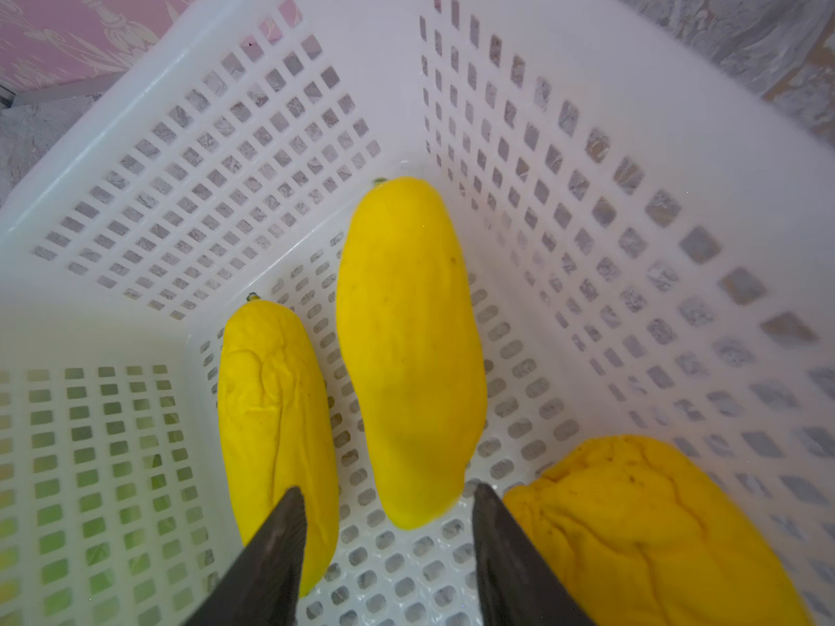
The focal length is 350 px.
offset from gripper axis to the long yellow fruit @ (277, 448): left 0.044 m, down 0.029 m
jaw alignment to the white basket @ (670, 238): right 0.066 m, up 0.064 m
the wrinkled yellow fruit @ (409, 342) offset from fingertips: right 0.009 m, up 0.023 m, forward 0.039 m
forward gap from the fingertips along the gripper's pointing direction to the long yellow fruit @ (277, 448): 0.045 m
